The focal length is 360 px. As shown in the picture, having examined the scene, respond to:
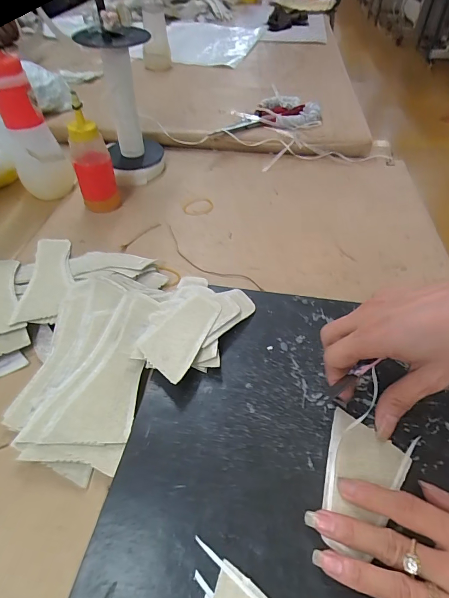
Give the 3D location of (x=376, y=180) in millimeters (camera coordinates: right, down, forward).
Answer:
(235, -184, 554)

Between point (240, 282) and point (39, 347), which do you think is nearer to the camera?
point (39, 347)

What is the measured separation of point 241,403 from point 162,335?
3.41 inches

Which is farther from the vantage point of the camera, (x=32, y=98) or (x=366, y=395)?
(x=32, y=98)

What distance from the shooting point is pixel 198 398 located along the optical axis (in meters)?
0.287

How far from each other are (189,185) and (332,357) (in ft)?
1.266

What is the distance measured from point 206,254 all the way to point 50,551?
0.314m

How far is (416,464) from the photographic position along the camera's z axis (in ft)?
0.824

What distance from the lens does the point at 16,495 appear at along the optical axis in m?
0.257

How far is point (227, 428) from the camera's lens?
269 mm

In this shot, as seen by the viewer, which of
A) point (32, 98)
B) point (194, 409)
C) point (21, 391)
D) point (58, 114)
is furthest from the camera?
point (58, 114)

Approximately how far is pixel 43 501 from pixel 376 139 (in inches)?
104.90

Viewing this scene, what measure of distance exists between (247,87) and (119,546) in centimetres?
83.4

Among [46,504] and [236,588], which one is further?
[46,504]

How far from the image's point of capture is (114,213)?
1.644 feet

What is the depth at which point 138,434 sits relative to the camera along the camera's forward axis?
0.273 metres

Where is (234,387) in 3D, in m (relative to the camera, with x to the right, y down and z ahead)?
(0.008, 0.073, 0.292)

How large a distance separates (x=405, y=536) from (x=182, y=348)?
19.1cm

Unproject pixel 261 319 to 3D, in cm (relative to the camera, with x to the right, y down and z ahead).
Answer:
(3.5, 1.9, 33.9)

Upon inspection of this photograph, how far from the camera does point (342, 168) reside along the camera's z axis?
0.587 meters

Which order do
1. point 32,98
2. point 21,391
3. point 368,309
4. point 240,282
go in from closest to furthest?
1. point 368,309
2. point 21,391
3. point 240,282
4. point 32,98

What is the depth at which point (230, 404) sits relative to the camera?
0.282 meters

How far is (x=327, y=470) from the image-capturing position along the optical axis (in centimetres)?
24.8
